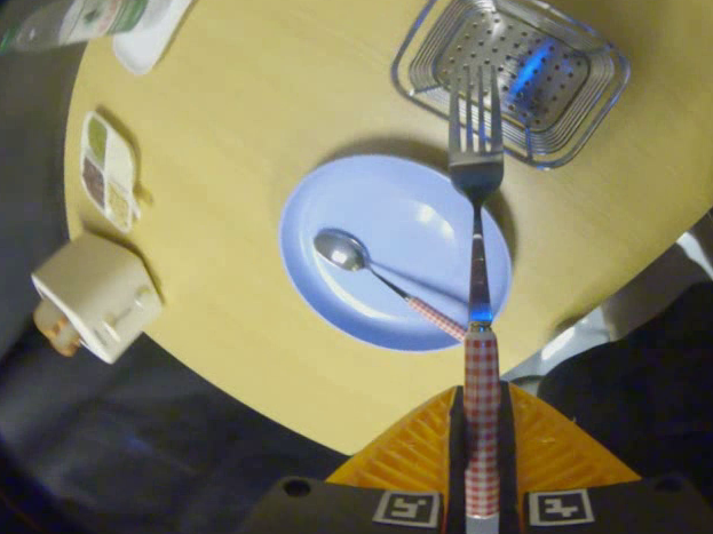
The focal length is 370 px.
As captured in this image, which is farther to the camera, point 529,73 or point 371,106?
point 371,106

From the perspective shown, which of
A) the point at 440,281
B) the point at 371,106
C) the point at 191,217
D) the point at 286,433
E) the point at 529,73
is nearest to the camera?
the point at 529,73

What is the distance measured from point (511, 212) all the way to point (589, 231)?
0.218 ft

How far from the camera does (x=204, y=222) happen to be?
39.2 cm

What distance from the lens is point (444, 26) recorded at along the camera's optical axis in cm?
20.1

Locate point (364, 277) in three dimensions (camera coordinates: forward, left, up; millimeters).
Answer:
(342, -7, -11)

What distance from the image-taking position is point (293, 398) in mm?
542

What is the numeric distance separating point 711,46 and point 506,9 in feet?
0.518

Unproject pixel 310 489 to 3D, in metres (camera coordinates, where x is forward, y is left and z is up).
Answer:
(0.075, 0.017, -0.060)

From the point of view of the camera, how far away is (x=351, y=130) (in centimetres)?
27.5

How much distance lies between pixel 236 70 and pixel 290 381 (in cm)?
43.9

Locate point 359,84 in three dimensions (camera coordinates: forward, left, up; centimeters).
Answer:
(25.2, 0.8, 15.5)

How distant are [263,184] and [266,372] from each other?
319mm

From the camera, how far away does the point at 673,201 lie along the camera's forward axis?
0.667ft

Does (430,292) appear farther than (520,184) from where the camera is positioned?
Yes

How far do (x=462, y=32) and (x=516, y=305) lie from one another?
0.860 feet

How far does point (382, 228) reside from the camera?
0.306 m

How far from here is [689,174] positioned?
7.34 inches

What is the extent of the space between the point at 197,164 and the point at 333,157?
0.537 ft

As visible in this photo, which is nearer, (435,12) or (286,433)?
(435,12)

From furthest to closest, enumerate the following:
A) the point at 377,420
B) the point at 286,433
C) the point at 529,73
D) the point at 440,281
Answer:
the point at 286,433 > the point at 377,420 > the point at 440,281 > the point at 529,73

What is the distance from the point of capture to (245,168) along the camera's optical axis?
1.091ft

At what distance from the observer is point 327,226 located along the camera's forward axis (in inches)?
12.78
